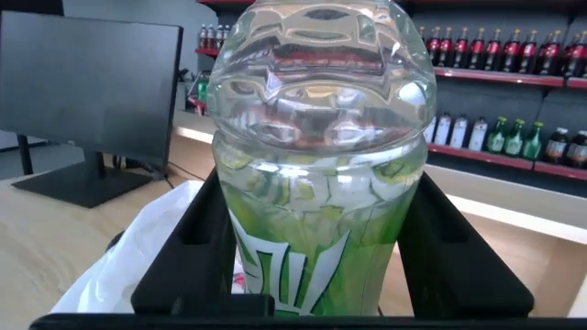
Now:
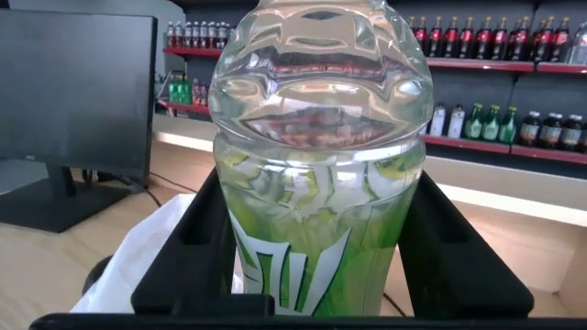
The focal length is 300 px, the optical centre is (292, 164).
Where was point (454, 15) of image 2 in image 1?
[481, 26]
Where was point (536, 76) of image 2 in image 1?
[566, 92]
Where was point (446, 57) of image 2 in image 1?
[470, 68]
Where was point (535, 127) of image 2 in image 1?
[562, 144]
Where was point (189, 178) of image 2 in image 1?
[203, 169]
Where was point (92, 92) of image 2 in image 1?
[125, 89]
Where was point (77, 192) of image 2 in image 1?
[107, 176]
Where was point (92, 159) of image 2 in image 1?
[121, 147]
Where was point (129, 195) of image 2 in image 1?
[151, 182]
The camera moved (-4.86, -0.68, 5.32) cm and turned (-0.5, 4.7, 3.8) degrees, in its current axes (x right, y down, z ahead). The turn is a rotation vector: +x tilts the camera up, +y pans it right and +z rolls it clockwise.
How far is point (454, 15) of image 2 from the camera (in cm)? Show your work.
Same point in image 1: (481, 26)
Lens distortion: small
Corrected for the turn = (481, 26) rotated by (0.5, -4.7, -3.8) degrees = (440, 18)
Parallax in x = 440 - 454 = -14 px
Pixels from centre = 440 - 292 = 148 px
Depth = (focal length * move right - pixels from centre * move ahead) / parallax = (300 * (-4.86) - 148 * 5.32) / (-14) = (-1458 - 787.36) / (-14) = -2245.36 / (-14) = 160.4 cm
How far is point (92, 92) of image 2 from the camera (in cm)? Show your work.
Same point in image 1: (125, 89)
Lens distortion: small
Corrected for the turn = (125, 89) rotated by (0.5, -4.7, -3.8) degrees = (86, 95)
Parallax in x = 86 - 92 = -6 px, too small to triangulate
Depth by eye: about 54.9 cm
